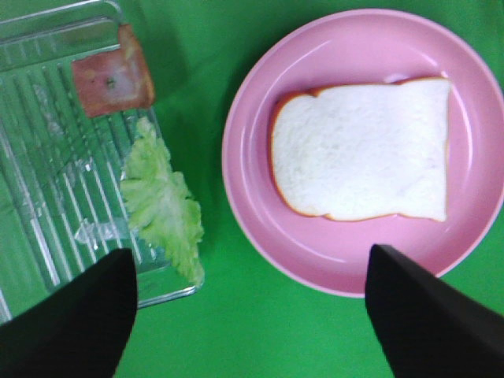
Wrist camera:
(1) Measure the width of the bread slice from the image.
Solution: The bread slice: about 0.128 meters.
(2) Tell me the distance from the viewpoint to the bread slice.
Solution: Somewhere near 0.277 meters.
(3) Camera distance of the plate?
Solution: Roughly 0.289 meters.
